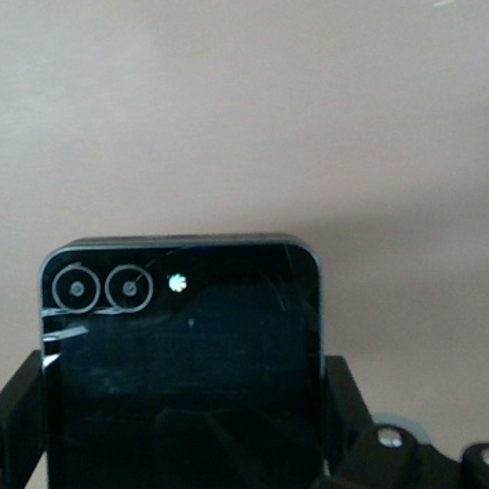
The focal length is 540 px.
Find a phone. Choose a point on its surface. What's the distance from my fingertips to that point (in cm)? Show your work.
Where the fingertips would meet: pixel (192, 375), depth ≈ 16.4 cm
Phone: pixel (183, 340), depth ≈ 13.5 cm
Ahead = object depth − fingertip depth = 13.5 − 16.4 = -2.9 cm
Right of the fingertips ≈ 0.0 cm
Down from the fingertips ≈ -1.9 cm
Straight-line distance = √(ahead² + right² + down²) = √((-2.9)² + 0.0² + (-1.9)²) = 3.5 cm
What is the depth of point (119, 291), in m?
0.134
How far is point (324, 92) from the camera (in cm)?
35.1
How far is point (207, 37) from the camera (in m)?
0.346
